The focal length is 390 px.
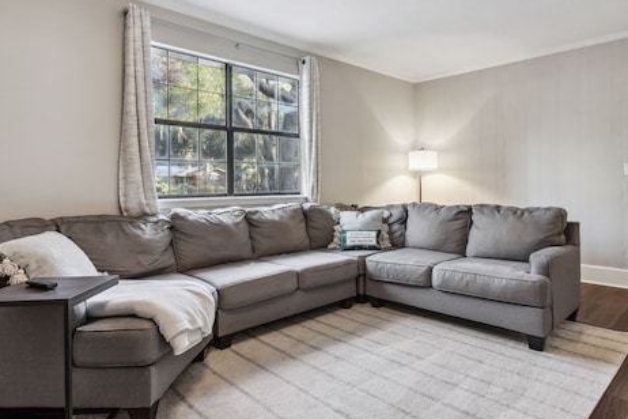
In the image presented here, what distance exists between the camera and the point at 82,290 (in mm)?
1611

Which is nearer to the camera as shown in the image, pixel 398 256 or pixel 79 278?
pixel 79 278

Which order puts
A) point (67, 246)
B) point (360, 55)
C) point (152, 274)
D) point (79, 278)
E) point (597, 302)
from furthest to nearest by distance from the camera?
point (360, 55) > point (597, 302) > point (152, 274) > point (67, 246) > point (79, 278)

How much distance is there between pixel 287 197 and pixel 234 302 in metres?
1.76

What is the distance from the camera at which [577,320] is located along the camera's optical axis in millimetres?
2876

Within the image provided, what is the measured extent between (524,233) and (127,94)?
319 centimetres

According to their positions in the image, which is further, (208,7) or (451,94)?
(451,94)

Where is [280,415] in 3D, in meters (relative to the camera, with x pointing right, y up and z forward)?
(-0.14, -0.93, 1.86)

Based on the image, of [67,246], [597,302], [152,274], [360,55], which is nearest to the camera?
[67,246]

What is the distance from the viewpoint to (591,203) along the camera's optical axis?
3902mm

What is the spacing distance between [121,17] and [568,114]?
440 centimetres

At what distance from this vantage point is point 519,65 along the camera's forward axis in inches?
172

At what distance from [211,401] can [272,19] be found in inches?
121

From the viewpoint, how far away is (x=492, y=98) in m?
4.63

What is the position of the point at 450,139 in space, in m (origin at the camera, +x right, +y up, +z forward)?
(1.89, 0.97, 5.13)

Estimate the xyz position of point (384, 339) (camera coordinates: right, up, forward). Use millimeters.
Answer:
(486, -872, 2664)

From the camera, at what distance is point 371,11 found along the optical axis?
3264 mm

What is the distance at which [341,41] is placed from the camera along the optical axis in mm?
4022

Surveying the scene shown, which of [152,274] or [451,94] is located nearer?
[152,274]

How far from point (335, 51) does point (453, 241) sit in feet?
8.26

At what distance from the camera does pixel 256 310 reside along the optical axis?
2.74 meters

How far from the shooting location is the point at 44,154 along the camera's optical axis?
276cm

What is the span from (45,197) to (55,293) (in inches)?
58.8
